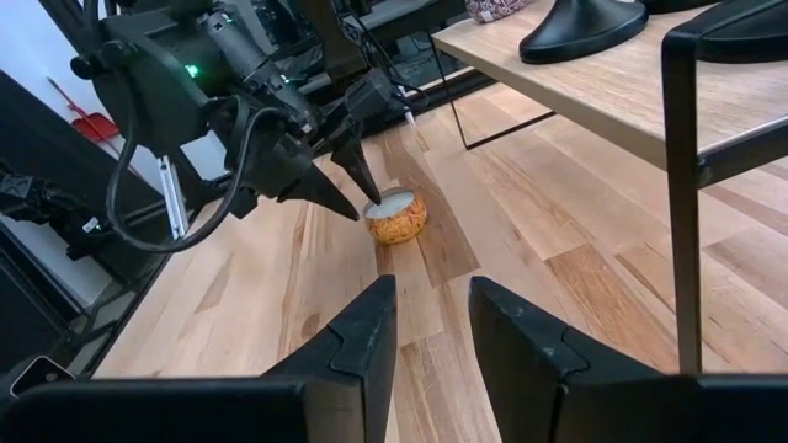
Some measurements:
### From the camera, how far is the patterned candle bowl located at (x=395, y=219)?
Approximately 38.5 cm.

### Could you tell me whether the patterned candle bowl located at (x=395, y=219) would fit into a gap 4 cm wide?
No.

